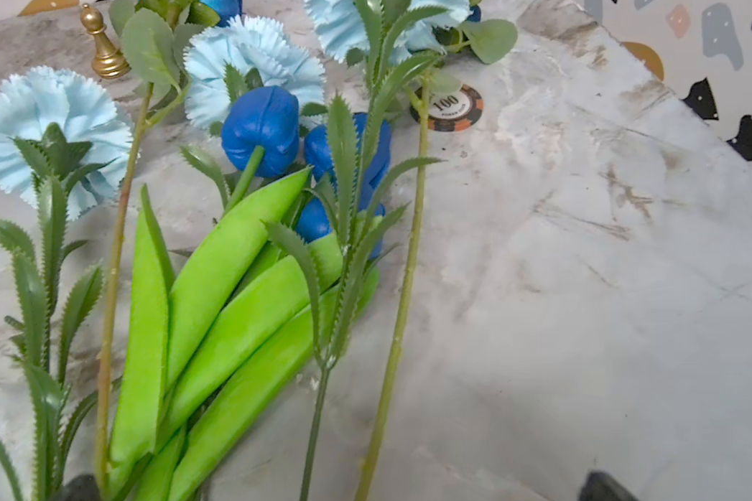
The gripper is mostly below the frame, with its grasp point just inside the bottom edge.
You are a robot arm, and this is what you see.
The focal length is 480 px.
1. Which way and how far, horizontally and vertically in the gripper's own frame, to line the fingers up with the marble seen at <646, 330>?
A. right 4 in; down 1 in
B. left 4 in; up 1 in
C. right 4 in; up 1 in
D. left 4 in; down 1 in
A
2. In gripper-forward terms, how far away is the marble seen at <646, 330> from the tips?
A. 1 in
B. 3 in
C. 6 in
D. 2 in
B
